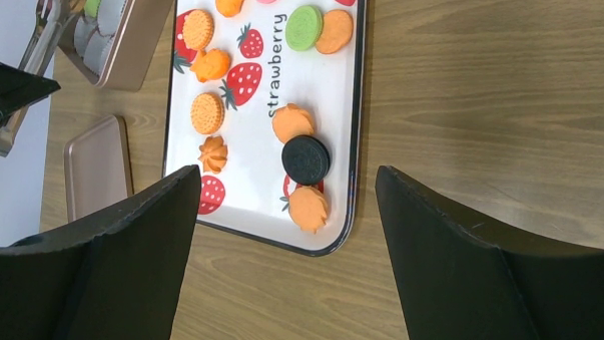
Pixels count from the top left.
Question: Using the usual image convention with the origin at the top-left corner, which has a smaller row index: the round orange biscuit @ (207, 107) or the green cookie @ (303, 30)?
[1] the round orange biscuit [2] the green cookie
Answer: 2

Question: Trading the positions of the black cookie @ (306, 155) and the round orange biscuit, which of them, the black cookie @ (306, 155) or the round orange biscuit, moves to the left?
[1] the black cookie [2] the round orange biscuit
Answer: 1

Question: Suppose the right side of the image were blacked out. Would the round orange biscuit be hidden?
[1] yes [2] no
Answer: 2

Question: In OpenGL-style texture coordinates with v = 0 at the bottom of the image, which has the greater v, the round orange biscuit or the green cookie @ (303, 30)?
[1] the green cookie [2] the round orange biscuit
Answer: 1

